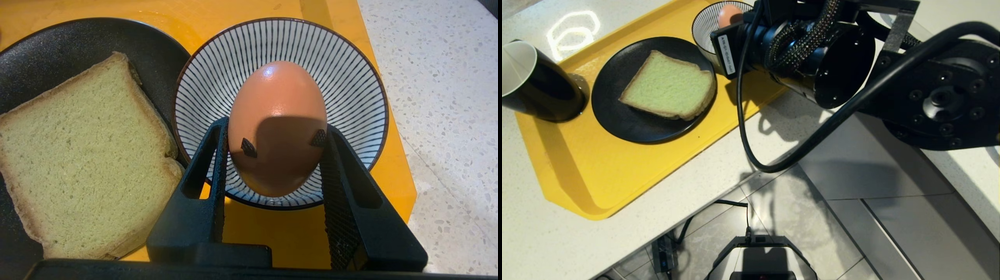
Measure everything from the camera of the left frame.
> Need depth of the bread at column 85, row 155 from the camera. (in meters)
0.168 meters.
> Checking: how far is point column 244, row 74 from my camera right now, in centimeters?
17.5 centimeters.
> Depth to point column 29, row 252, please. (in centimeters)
15.8 centimeters.
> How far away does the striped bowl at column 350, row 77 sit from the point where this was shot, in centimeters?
15.4 centimeters.
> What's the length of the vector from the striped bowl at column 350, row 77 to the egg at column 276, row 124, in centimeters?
8.5 centimeters.
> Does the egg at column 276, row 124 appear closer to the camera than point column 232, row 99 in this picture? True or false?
True.
